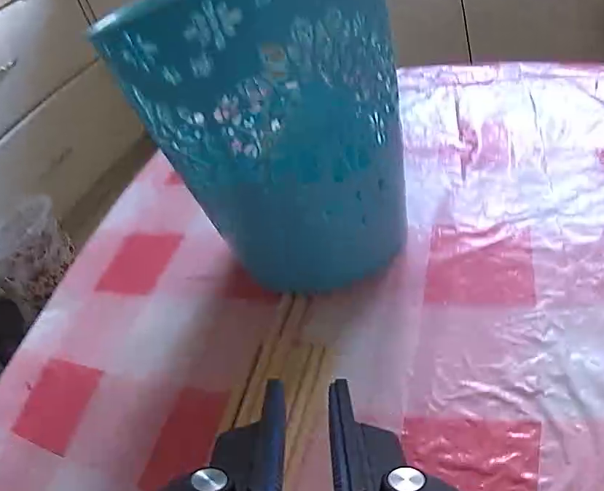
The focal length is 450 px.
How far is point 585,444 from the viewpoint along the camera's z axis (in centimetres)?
13.2

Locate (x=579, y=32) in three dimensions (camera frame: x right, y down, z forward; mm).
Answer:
(660, -532, 840)

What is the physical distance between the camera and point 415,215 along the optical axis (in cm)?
25.5

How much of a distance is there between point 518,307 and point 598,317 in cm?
4.0

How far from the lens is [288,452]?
0.17m

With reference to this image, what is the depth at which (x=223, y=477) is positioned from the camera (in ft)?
0.25

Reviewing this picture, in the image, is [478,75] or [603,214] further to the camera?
[478,75]

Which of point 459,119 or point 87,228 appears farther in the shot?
point 87,228

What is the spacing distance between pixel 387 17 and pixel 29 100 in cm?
129.8

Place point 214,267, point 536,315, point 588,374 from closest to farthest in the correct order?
point 588,374
point 536,315
point 214,267

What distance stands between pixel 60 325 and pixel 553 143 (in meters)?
0.36

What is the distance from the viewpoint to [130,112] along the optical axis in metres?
1.47

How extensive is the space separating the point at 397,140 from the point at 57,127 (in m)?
1.32

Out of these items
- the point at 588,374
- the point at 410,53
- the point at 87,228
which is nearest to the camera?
the point at 588,374

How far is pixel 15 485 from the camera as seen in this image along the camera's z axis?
184 millimetres

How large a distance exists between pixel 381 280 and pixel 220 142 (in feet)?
0.36

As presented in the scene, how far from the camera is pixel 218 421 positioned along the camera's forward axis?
19.1 centimetres

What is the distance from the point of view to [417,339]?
0.19 meters

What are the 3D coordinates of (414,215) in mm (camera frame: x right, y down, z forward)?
(65, -18, 255)

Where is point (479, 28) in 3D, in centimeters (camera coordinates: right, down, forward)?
(43.0, -54.2, 94.9)

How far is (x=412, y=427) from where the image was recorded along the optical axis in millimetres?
164

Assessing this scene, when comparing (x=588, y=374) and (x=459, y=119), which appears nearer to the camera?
(x=588, y=374)

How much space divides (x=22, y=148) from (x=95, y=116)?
0.31 m
